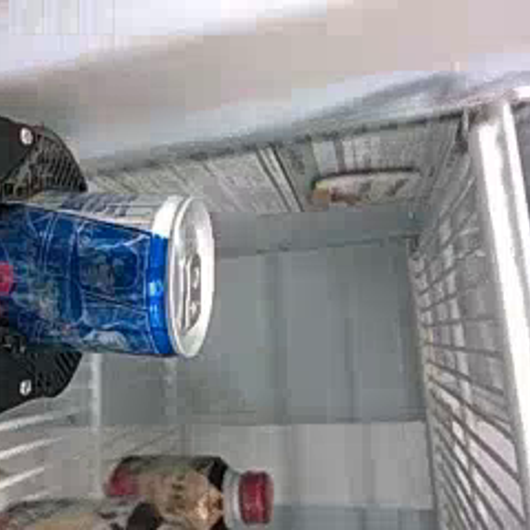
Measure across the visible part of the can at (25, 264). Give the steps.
Physical span ≈ 3.7 cm
Opposite edges: (22, 331), (28, 203)
Span in pixels = √((28 − 22)² + (331 − 203)²) = 128 px
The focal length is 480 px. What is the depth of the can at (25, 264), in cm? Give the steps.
Depth = focal length × physical span / span in pixels = 480 × 3.7 / 128 = 13.9 cm
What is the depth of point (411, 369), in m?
0.501
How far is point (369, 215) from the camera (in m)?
0.406
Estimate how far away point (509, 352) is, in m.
0.173
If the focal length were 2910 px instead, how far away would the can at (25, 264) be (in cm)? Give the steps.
Depth = focal length × physical span / span in pixels = 2910 × 3.7 / 128 = 84.1 cm
